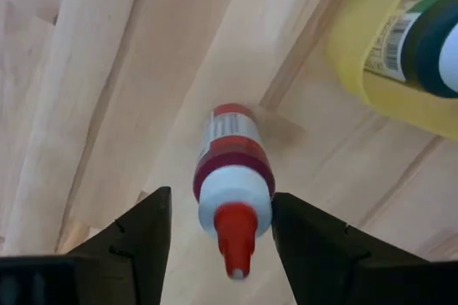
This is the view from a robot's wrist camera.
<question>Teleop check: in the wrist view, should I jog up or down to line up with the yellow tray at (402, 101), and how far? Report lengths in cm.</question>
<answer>Up: 3.2 centimeters.</answer>
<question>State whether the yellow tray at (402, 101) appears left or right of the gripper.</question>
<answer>Right.</answer>
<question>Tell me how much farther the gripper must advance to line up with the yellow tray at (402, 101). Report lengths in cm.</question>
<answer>4.0 centimeters.</answer>
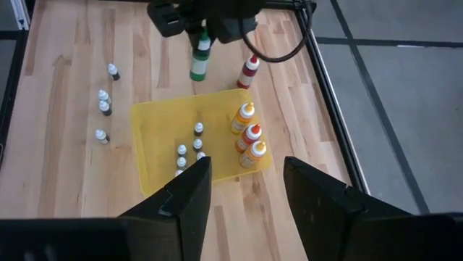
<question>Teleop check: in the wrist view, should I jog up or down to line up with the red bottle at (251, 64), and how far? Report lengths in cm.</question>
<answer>Up: 0.5 centimeters.</answer>
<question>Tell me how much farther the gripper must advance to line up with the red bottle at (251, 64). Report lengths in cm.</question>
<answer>44.7 centimeters.</answer>
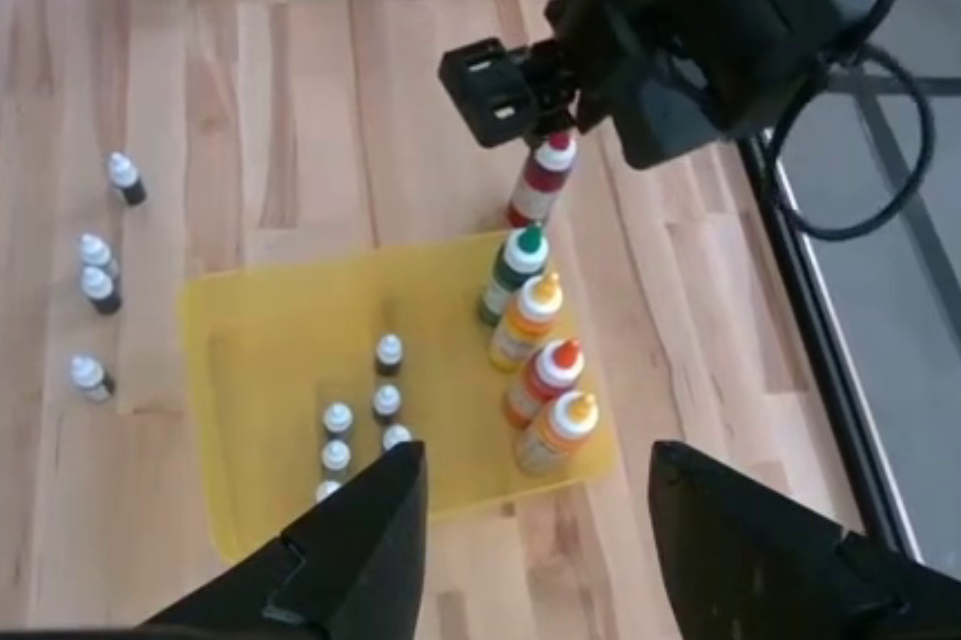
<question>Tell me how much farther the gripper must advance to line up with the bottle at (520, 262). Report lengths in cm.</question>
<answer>38.0 centimeters.</answer>
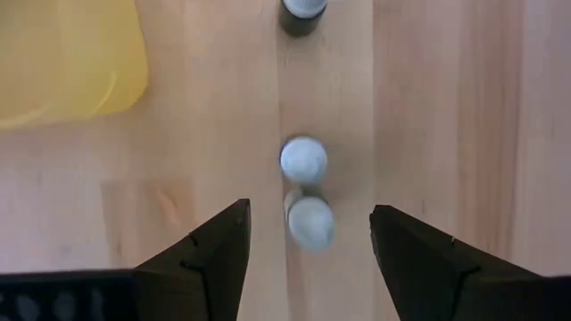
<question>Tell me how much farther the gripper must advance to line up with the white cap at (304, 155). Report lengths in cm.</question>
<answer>0.9 centimeters.</answer>
